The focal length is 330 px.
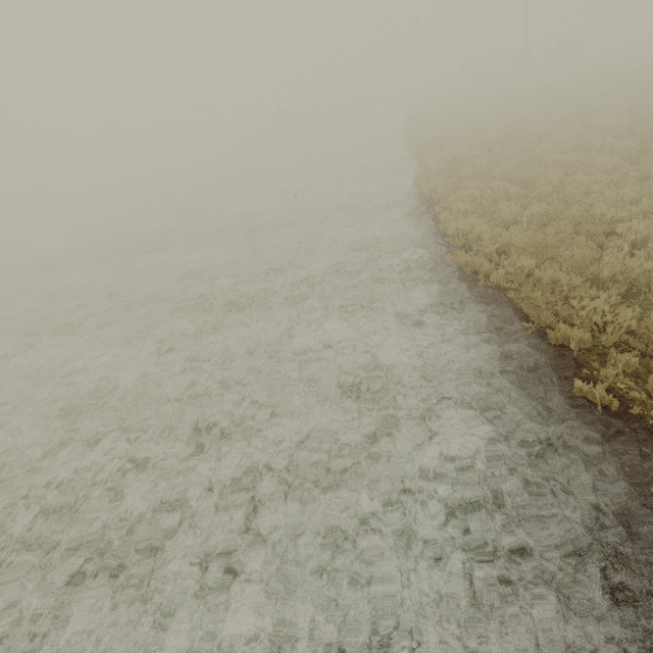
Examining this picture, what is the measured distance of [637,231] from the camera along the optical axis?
6.02m

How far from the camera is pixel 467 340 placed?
17.2ft

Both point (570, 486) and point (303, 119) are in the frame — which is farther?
point (303, 119)

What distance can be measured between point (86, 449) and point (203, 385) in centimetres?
199

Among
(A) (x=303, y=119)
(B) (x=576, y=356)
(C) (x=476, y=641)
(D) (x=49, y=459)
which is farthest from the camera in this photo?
(A) (x=303, y=119)

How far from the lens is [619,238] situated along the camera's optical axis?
231 inches

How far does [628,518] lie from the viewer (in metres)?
2.97

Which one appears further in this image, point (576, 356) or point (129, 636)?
point (576, 356)

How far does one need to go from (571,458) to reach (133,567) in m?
4.98

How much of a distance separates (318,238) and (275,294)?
3.18m

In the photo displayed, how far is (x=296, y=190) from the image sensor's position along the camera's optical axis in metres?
16.2

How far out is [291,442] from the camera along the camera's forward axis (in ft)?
14.8

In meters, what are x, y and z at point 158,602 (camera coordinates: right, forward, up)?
(-1.73, 3.37, -2.84)

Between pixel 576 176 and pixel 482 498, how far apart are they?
902 centimetres

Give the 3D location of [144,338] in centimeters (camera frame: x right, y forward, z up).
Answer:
(-422, 756, -27)

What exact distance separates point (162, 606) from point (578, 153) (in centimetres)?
1374

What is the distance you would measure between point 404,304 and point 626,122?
38.1 feet

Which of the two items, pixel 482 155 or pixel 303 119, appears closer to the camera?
pixel 482 155

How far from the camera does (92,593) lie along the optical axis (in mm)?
3564

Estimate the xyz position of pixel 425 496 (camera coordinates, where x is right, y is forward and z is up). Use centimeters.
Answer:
(110, 361, -188)

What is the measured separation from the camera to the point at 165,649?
3.05 metres

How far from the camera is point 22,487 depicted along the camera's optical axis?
491cm

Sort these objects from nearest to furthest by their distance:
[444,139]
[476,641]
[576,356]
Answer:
[476,641], [576,356], [444,139]
